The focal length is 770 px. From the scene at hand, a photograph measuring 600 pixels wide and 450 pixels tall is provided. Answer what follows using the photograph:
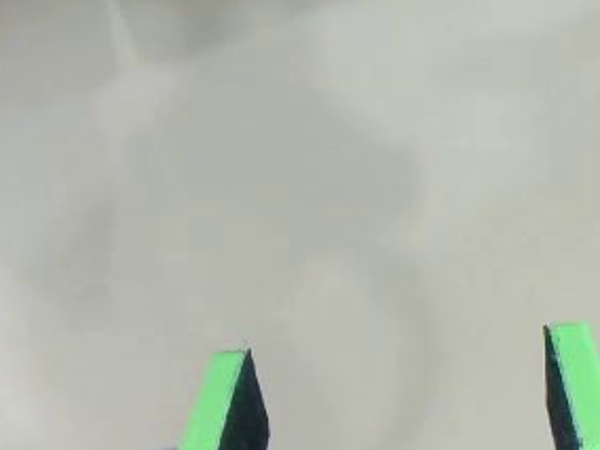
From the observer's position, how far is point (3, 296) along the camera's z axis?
1.172 feet

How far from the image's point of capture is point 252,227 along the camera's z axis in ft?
1.173

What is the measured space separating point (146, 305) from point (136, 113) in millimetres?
91

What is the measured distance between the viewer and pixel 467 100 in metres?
0.350

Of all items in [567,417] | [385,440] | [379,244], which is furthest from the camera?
[385,440]

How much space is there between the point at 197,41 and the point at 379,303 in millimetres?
151

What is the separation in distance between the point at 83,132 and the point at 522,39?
0.210 metres

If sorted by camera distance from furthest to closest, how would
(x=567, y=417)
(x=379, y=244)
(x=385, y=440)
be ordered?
(x=385, y=440)
(x=379, y=244)
(x=567, y=417)

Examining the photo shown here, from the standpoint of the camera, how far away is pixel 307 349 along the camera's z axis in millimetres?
373

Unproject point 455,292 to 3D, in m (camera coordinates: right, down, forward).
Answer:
(0.076, 0.034, 0.372)

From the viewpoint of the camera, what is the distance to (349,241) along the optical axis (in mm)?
362

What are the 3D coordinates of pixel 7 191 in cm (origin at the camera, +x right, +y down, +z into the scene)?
(-13.9, -1.4, 34.6)

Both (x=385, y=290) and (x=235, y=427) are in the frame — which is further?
(x=385, y=290)

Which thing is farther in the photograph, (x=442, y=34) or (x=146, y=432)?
(x=146, y=432)

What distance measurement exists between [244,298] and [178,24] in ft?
0.430

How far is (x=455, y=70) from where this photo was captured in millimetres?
347

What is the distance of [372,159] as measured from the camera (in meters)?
0.354

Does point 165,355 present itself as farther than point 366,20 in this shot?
Yes

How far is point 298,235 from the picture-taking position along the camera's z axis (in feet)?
1.181

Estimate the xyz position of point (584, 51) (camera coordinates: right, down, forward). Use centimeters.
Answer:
(13.7, -8.4, 34.8)

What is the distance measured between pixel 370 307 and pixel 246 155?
0.095 m

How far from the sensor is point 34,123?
340 millimetres

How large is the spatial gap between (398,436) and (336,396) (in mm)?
41
